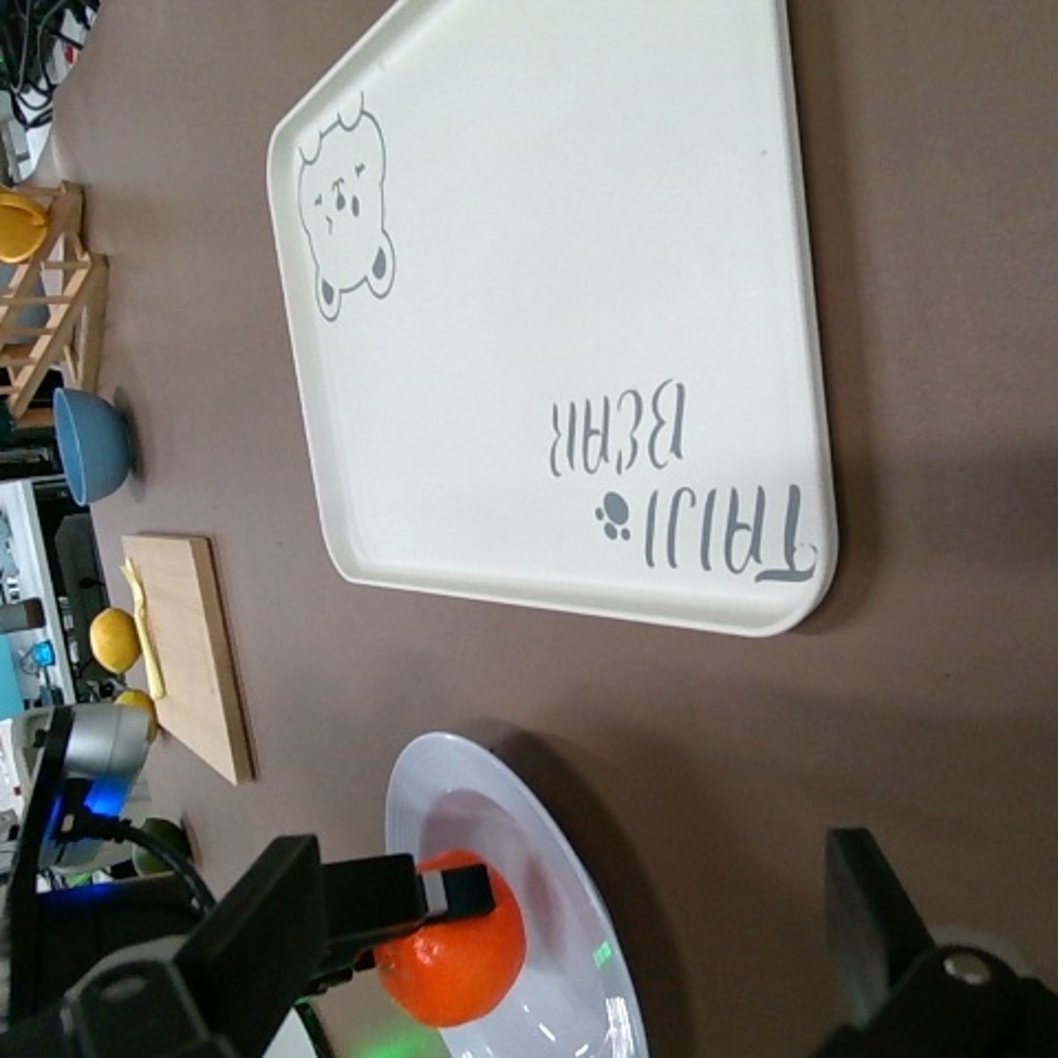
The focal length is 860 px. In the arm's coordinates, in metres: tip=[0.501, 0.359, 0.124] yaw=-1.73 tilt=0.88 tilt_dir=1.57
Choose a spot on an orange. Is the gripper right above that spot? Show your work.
Orange: pixel (448, 970)
Spot straight below the gripper: (930, 670)
Offset right in the picture ~ -0.185 m
Offset up in the picture ~ -0.184 m
Picture right, in the arm's axes = (cos(yaw), sin(yaw)) = (cos(-1.73), sin(-1.73)) = (-0.159, -0.987)
Picture up, in the arm's axes = (-sin(yaw), cos(yaw)) = (0.987, -0.159)
Move = offset right * picture right + offset up * picture up = -0.185 * (-0.159, -0.987) + (-0.184) * (0.987, -0.159) = (-0.152, 0.212) m
New position = tip + move = (0.501, 0.359) + (-0.152, 0.212) = (0.349, 0.571) m
Length of the move = sqrt((-0.152)**2 + 0.212**2) = 0.261 m
Lined up (within 0.02 m)? 0.261 >= 0.02, so no
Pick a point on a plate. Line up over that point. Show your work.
Plate: pixel (455, 799)
Spot straight below the gripper: (930, 670)
Offset right in the picture ~ -0.240 m
Offset up in the picture ~ -0.136 m
Picture right, in the arm's axes = (cos(yaw), sin(yaw)) = (cos(-1.73), sin(-1.73)) = (-0.159, -0.987)
Picture up, in the arm's axes = (-sin(yaw), cos(yaw)) = (0.987, -0.159)
Move = offset right * picture right + offset up * picture up = -0.240 * (-0.159, -0.987) + (-0.136) * (0.987, -0.159) = (-0.096, 0.259) m
New position = tip + move = (0.501, 0.359) + (-0.096, 0.259) = (0.405, 0.618) m
Length of the move = sqrt((-0.096)**2 + 0.259**2) = 0.276 m
Lined up to begin with (within 0.02 m)? 0.276 >= 0.02, so no
